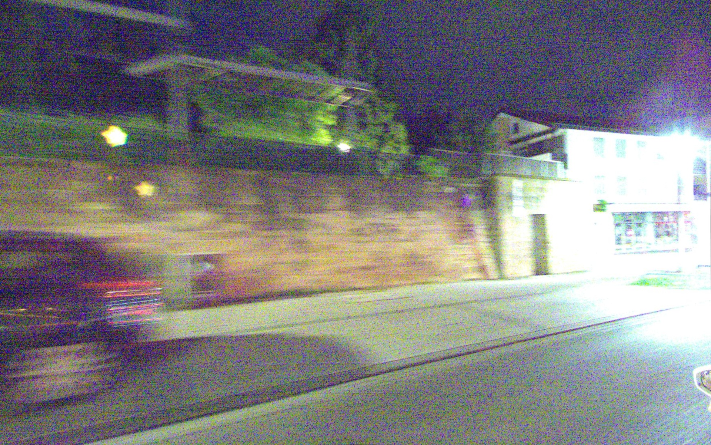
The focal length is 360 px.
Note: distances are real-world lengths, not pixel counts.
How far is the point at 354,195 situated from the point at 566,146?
83.1 feet

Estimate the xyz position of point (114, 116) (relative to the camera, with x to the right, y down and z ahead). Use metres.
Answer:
(-5.52, -2.35, 8.24)

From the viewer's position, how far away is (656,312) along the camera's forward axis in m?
7.15

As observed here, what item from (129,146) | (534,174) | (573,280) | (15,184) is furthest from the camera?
(534,174)

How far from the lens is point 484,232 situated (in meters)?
12.0

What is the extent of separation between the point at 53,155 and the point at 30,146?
62cm

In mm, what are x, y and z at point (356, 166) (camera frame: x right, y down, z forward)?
(-75, -1787, 11551)

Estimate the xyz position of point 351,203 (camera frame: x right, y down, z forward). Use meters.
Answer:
(-0.17, -0.53, 9.38)

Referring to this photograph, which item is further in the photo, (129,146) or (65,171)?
(129,146)

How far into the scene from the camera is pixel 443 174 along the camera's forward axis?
12.5 metres

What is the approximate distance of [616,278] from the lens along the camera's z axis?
11.7m

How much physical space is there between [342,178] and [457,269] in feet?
15.3

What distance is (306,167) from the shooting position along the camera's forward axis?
1071cm

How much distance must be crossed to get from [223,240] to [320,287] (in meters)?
2.47

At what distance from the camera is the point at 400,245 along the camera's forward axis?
10.1m

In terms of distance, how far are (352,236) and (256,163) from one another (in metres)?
2.99

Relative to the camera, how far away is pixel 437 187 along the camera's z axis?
36.2ft

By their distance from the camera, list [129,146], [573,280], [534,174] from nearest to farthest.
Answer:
[129,146] → [573,280] → [534,174]

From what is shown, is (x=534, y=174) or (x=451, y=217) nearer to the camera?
(x=451, y=217)

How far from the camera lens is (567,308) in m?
7.24

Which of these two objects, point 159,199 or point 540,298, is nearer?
point 159,199

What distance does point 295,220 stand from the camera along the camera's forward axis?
8522mm

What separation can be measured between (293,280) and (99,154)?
4965 millimetres
